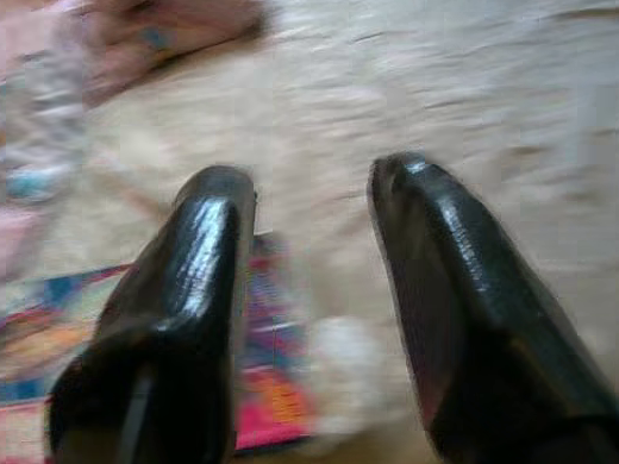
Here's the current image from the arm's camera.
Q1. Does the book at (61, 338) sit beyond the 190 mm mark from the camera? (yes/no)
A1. yes

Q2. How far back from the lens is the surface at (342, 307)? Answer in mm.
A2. around 334 mm

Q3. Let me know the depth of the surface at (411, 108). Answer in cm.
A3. around 52.1 cm

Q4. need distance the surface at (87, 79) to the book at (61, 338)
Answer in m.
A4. around 0.336 m

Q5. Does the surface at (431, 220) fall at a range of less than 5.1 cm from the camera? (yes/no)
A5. no

